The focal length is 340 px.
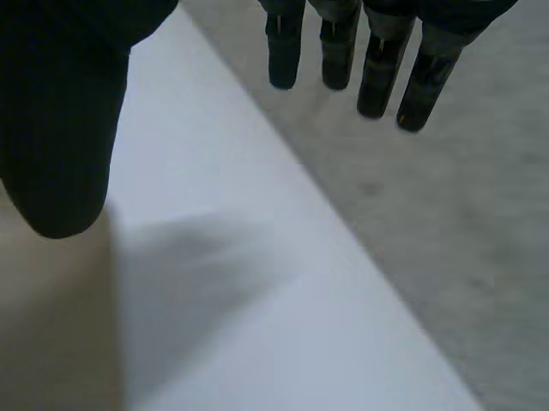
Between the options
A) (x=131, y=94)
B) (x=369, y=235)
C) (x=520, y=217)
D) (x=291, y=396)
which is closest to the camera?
(x=291, y=396)

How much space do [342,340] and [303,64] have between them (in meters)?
0.45

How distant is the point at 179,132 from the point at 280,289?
0.20 m

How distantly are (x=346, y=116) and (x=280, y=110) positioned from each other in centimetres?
12.5

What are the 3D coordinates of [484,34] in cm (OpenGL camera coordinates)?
(28.8, 22.8, -45.2)

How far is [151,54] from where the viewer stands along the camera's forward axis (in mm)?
455

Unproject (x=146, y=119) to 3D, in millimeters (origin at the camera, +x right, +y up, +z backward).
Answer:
(-129, 86, -348)

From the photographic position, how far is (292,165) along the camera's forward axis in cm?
56.5

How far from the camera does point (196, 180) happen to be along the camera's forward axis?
1.117ft

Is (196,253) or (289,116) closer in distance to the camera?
(196,253)

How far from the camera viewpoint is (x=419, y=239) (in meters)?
0.52

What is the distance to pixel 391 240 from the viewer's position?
21.15 inches

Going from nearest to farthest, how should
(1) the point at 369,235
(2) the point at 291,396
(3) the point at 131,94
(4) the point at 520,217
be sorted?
1. (2) the point at 291,396
2. (3) the point at 131,94
3. (4) the point at 520,217
4. (1) the point at 369,235

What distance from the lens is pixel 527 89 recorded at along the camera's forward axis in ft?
1.43

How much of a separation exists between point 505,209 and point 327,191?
0.26 metres

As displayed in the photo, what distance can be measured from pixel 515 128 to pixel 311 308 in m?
0.37

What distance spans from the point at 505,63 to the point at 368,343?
40.4cm

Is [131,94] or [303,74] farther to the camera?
[303,74]

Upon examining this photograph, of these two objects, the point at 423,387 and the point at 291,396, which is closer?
the point at 291,396

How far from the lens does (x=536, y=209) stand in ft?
1.45

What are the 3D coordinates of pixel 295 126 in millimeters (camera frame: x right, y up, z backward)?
(43, 136, -603)

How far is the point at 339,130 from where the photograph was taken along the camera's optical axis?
1.850 ft

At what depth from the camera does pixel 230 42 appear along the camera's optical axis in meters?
0.65
